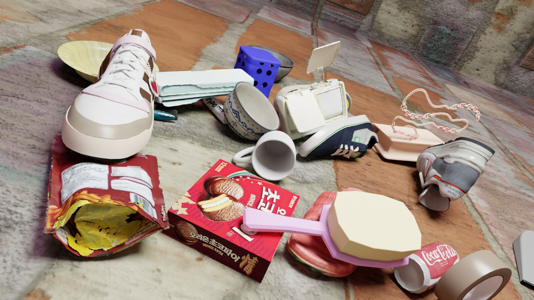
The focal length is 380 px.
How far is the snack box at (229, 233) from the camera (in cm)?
51.0
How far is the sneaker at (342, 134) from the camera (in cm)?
78.4
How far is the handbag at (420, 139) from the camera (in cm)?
88.4
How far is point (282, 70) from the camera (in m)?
1.046
